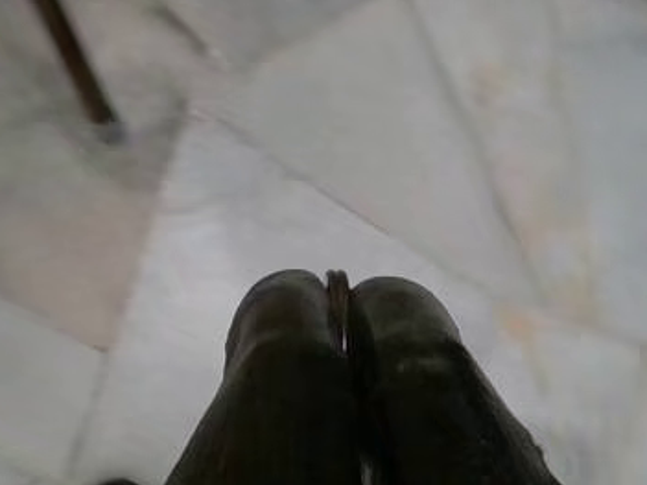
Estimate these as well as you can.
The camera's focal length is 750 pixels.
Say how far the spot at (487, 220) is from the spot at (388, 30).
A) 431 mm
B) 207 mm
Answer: B
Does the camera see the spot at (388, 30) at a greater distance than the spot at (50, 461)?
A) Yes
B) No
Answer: A
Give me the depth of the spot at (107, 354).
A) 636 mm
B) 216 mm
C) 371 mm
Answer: A
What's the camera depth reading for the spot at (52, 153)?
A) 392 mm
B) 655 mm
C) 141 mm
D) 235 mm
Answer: B
